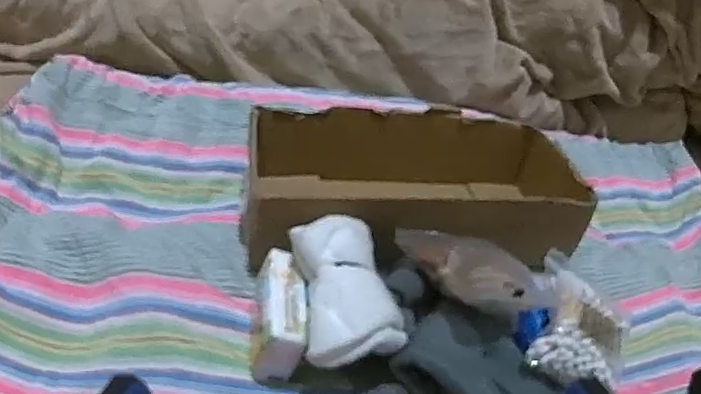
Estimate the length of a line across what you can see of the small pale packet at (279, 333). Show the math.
Real span ≈ 7.3 cm
Edges: (275, 379), (288, 252)
Span in the image = √((288 − 275)² + (379 − 252)²) = 128 px
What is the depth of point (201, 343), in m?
0.282
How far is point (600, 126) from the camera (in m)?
0.591
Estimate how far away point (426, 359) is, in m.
0.259
